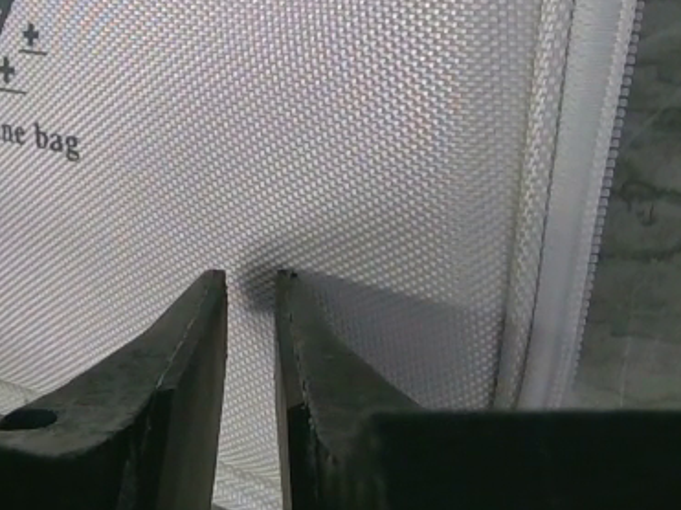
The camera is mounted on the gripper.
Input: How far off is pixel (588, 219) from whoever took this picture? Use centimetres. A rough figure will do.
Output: Approx. 12 centimetres
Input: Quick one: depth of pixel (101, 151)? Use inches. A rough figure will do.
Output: Approx. 6 inches
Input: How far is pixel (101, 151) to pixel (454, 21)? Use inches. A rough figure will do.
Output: Approx. 3 inches
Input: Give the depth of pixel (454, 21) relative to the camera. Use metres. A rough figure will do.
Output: Approx. 0.12 metres
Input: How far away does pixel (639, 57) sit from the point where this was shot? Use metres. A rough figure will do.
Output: Approx. 0.19 metres
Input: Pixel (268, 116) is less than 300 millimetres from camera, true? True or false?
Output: True
